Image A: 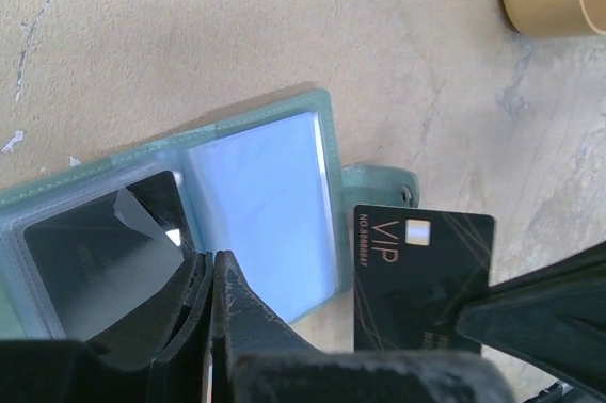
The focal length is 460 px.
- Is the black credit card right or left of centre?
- Right
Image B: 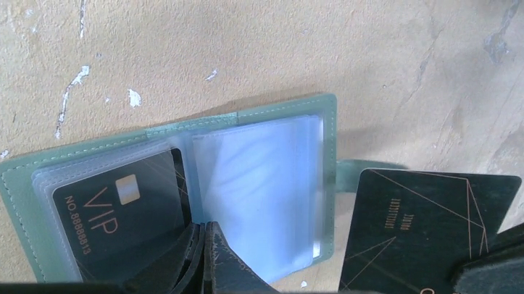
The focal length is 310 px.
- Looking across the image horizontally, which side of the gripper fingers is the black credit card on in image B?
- Left
